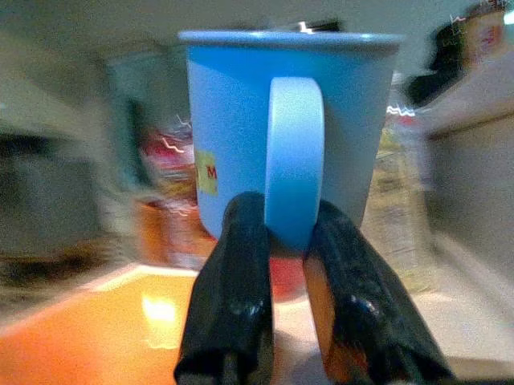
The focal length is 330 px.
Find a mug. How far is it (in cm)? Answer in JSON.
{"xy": [287, 104], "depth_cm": 7.9}
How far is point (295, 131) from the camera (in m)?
0.076
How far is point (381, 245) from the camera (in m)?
0.359
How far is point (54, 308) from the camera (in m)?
0.273
